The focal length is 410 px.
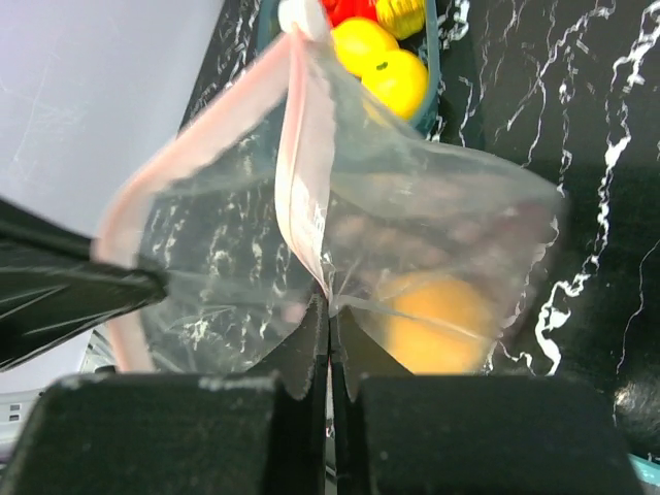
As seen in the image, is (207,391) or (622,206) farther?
(622,206)

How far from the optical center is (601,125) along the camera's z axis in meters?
0.366

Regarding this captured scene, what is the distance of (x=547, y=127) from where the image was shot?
1.289 ft

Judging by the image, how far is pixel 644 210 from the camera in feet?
1.095

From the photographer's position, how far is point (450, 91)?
463 mm

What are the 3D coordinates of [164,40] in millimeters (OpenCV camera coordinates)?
(-325, -405, 766)

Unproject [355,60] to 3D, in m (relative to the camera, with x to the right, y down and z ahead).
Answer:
(0.025, -0.223, 0.468)

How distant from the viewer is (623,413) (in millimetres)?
313

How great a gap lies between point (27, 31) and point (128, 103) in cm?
16.9

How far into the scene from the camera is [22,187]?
0.655 metres

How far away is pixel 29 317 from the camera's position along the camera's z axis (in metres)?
0.161

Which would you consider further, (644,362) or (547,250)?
(547,250)

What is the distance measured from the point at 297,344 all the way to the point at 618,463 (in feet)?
0.240

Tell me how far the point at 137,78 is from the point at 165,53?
7.8 centimetres

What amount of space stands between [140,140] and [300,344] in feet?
2.657

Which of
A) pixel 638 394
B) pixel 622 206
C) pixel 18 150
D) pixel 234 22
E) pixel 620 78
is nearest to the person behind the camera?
pixel 638 394

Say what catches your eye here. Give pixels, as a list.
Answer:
- pink strip (305, 196)

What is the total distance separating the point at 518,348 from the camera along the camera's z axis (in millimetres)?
365
